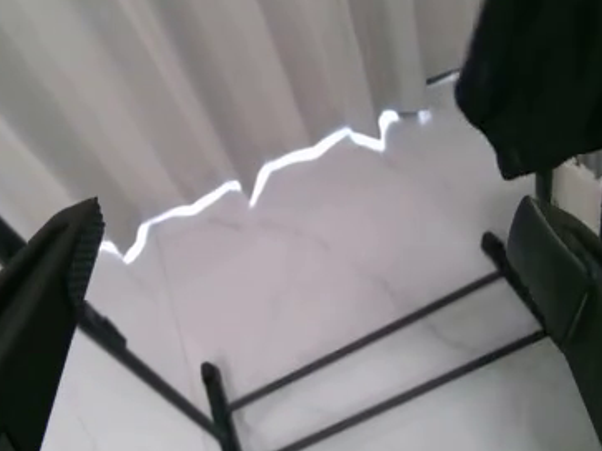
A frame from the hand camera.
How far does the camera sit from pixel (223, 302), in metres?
1.393 metres
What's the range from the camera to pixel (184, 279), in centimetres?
147.0 centimetres
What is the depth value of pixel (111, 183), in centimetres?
148.7 centimetres
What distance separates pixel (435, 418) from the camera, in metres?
1.080 metres
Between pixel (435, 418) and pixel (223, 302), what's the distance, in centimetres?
59.0 centimetres
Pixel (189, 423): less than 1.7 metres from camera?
Yep
